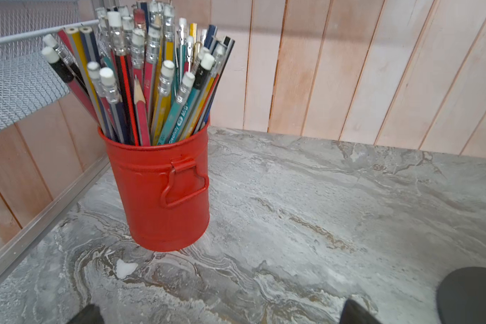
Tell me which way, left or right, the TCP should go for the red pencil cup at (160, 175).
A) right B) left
B)
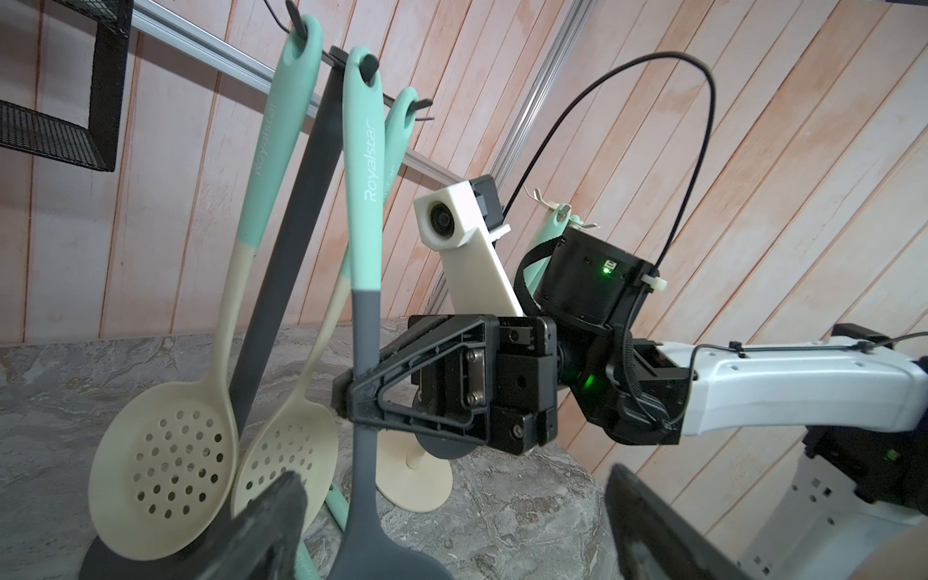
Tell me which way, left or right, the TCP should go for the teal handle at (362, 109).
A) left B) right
A)
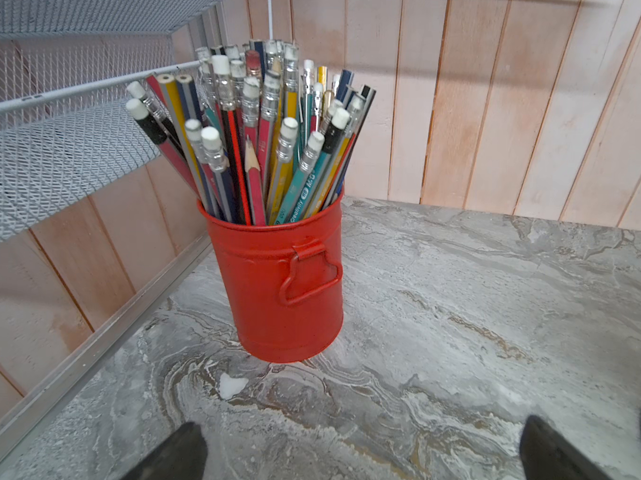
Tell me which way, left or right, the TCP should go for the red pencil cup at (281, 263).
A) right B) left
B)
